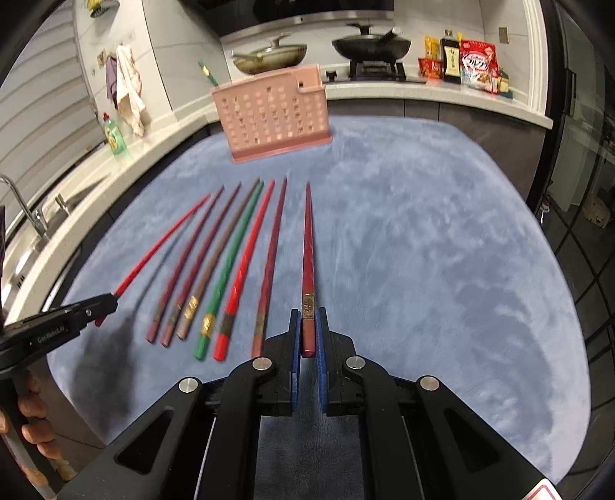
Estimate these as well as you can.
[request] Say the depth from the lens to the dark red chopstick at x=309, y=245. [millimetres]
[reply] Around 204 millimetres.
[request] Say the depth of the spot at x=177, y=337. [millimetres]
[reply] Around 173 millimetres.
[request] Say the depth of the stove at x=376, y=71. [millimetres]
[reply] Around 708 millimetres.
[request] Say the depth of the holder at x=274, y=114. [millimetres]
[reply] Around 338 millimetres.
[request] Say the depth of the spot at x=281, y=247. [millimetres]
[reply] Around 225 millimetres.
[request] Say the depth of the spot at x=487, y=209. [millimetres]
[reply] Around 220 millimetres.
